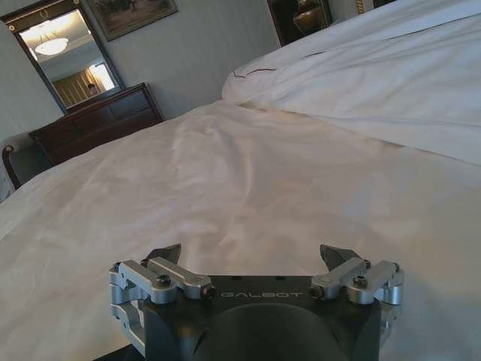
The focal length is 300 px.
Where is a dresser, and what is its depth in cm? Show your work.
Location: (128, 112)
Opposite edges: (41, 147), (153, 101)
Size in pixels = sqrt((153 - 41)^2 + (147 - 101)^2) = 121 px
Real size: about 113.0 cm
Distance = focal length * real size / size in pixels = 300 * 113.0 / 121 = 280.2 cm
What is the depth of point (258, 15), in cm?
320.2
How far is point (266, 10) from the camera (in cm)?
320.3
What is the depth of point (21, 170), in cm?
260.4
